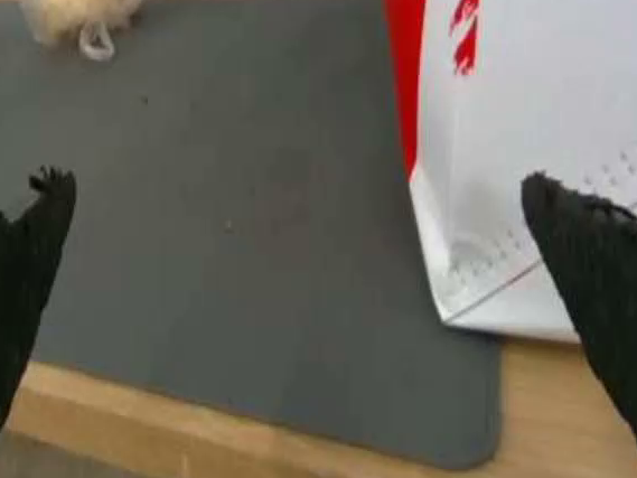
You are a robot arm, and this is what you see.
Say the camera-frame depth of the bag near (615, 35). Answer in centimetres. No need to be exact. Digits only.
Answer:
16
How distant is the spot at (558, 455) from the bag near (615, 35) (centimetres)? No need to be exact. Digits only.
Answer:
9
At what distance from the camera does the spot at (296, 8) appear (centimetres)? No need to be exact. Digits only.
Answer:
51
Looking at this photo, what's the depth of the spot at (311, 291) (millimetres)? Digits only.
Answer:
236
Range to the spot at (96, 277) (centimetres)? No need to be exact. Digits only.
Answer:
25
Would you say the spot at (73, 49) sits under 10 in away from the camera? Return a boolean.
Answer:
false
